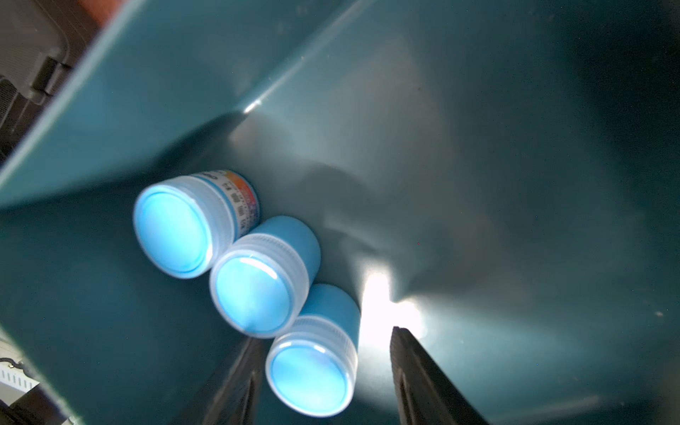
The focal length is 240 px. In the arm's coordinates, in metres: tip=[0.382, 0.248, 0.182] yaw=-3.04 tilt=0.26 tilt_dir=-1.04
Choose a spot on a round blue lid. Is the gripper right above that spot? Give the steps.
Round blue lid: pixel (312, 379)
Going straight down, the gripper lands at: (329, 344)
Gap right in the image ≈ -0.006 m
Gap up in the image ≈ -0.009 m
Image right, in the arm's axes = (cos(yaw), sin(yaw)) = (cos(-3.04), sin(-3.04)) = (-0.995, -0.101)
Image up, in the arm's axes = (-sin(yaw), cos(yaw)) = (0.101, -0.995)
Move = gap right * image right + gap up * image up = -0.006 * (-0.995, -0.101) + (-0.009) * (0.101, -0.995) = (0.005, 0.010) m
Goal = tip + move = (0.382, 0.248) + (0.005, 0.010) = (0.387, 0.258) m
Distance to move = sqrt(0.005^2 + 0.010^2) = 0.011 m
Lined up (within 0.02 m)? 0.011 < 0.02, so yes
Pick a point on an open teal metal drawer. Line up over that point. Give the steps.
Open teal metal drawer: pixel (479, 147)
Going straight down, the gripper lands at: (329, 344)
Gap right in the image ≈ 0.054 m
Gap up in the image ≈ 0.072 m
Image right, in the arm's axes = (cos(yaw), sin(yaw)) = (cos(-3.04), sin(-3.04)) = (-0.995, -0.101)
Image up, in the arm's axes = (-sin(yaw), cos(yaw)) = (0.101, -0.995)
Move = gap right * image right + gap up * image up = 0.054 * (-0.995, -0.101) + 0.072 * (0.101, -0.995) = (-0.046, -0.077) m
Goal = tip + move = (0.382, 0.248) + (-0.046, -0.077) = (0.336, 0.171) m
Distance to move = sqrt((-0.046)^2 + (-0.077)^2) = 0.090 m
Lined up already (within 0.02 m)? 0.090 >= 0.02, so no
